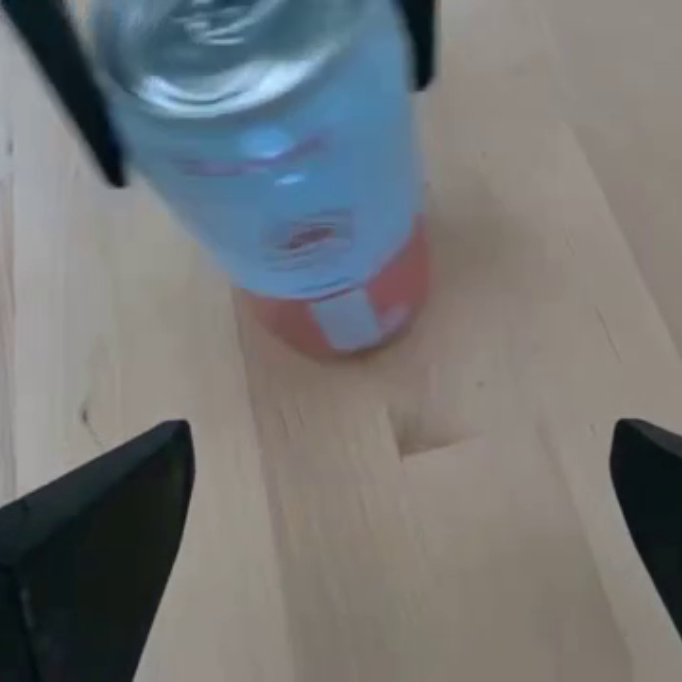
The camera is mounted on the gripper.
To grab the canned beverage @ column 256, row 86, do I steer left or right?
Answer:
left
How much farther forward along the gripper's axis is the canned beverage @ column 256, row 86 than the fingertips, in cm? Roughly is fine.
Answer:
2
